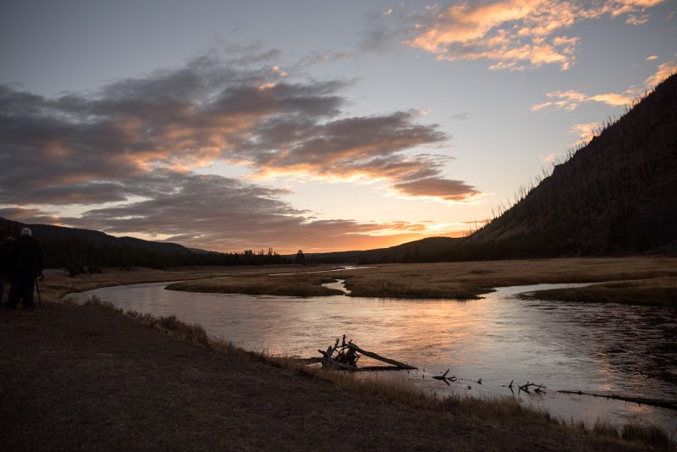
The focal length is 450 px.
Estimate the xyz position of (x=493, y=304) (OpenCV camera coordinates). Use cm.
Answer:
(1671, 842, 4828)

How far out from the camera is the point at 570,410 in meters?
15.5

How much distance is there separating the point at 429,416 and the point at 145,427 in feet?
22.1

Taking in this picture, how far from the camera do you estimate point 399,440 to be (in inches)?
360

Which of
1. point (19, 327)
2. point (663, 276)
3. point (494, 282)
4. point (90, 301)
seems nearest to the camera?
point (19, 327)

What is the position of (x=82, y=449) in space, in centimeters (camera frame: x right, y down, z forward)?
(-420, 367, 736)

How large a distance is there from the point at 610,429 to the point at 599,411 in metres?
3.41

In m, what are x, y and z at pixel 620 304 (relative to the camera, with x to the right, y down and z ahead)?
(27.79, 7.71, 44.19)

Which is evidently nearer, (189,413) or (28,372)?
(189,413)

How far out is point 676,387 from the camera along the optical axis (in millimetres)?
18047

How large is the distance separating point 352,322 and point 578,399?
21908 millimetres

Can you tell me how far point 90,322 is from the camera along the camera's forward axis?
23.1 meters

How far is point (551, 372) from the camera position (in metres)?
21.0

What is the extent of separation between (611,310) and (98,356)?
1631 inches

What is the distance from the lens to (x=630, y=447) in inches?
421

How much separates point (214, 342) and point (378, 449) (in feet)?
45.7

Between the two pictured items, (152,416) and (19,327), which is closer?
(152,416)

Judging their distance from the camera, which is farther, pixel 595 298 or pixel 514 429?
pixel 595 298

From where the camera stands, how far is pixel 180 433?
8.41 meters

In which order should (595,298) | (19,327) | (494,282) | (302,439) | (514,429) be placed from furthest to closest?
(494,282)
(595,298)
(19,327)
(514,429)
(302,439)

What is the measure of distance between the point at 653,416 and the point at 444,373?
24.0 feet

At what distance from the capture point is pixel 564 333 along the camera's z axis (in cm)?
3036

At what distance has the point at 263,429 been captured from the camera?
9.13m
